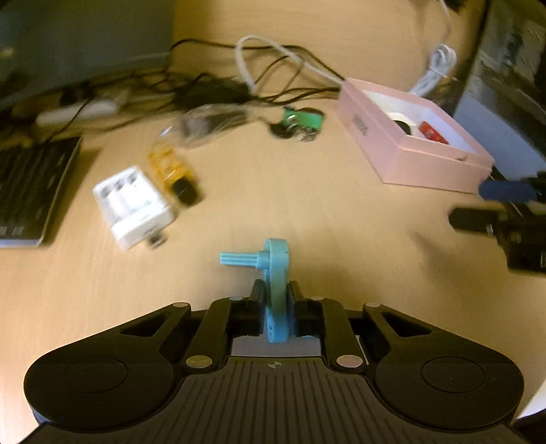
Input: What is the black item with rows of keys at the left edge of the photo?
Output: A keyboard
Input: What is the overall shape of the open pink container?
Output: Rectangular
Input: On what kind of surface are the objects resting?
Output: The objects are resting on a light wooden tabletop.
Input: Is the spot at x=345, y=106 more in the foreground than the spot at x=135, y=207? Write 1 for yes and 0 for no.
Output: 0
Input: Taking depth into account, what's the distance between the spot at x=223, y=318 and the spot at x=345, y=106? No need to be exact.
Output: ~39 centimeters
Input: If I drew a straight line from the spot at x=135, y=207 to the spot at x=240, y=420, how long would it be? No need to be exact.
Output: ~20 centimeters
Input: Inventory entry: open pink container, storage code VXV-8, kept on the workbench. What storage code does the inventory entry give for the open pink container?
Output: The inventory entry gives the storage code VXV-8.
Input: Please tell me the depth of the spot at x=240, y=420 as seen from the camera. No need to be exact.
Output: ~4 centimeters
